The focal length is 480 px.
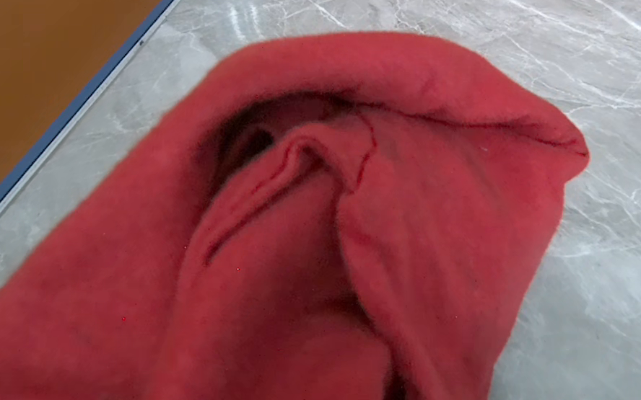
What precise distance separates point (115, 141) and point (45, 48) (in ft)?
0.412

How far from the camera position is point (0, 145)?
1.139 feet

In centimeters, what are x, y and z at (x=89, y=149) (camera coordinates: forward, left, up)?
(28.6, 11.7, 2.7)

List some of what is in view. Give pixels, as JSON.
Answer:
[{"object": "cloth", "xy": [317, 250]}]

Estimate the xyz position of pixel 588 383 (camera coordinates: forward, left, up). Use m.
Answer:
(0.155, -0.091, -0.059)

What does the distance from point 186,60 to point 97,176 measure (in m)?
0.088

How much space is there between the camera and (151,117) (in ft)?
0.957

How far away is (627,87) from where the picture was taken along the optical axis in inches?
8.75

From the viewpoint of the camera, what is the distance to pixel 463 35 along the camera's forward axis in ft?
0.908

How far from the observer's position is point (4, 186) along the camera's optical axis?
0.349 metres

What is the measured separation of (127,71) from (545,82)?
9.82 inches

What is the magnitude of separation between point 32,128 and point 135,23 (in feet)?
0.380

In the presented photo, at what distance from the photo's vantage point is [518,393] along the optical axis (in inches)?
6.30

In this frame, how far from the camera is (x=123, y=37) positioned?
41.7cm

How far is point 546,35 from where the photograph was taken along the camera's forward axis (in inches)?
10.25
